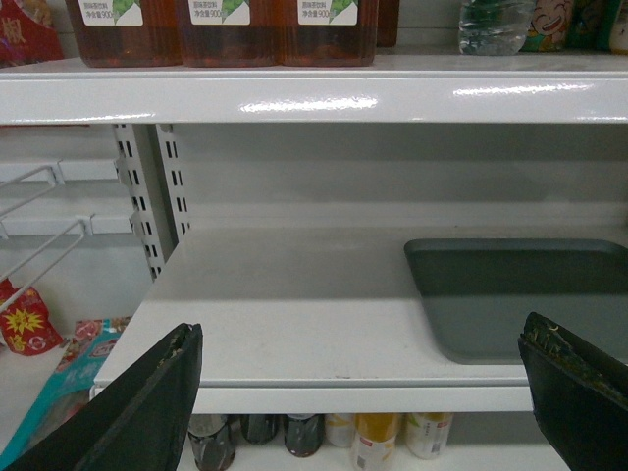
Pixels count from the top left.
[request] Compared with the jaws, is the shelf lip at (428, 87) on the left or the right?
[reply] right
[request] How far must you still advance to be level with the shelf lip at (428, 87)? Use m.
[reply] 0.197 m
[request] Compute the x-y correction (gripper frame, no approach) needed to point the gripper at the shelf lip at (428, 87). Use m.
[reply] right by 0.060 m and up by 0.028 m
